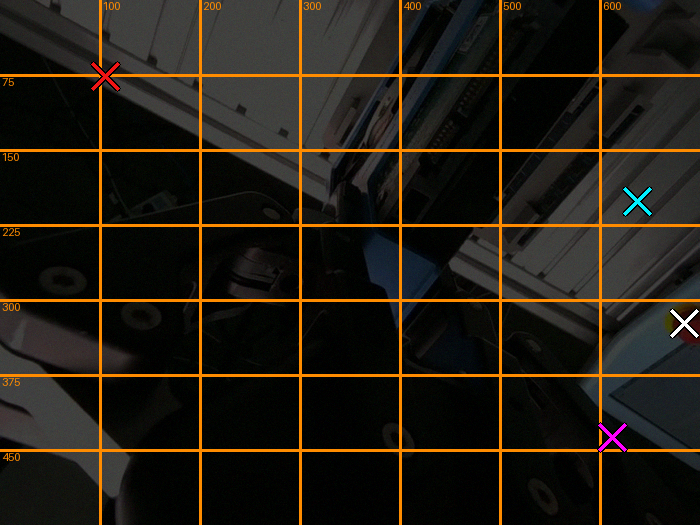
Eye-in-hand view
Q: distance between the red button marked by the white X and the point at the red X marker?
54.3 centimeters
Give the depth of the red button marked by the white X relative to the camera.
38.0 centimeters
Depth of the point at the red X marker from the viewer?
35.5 centimeters
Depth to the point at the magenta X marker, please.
9.5 centimeters
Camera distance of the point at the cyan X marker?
38.3 centimeters
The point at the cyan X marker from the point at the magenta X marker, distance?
36.2 centimeters
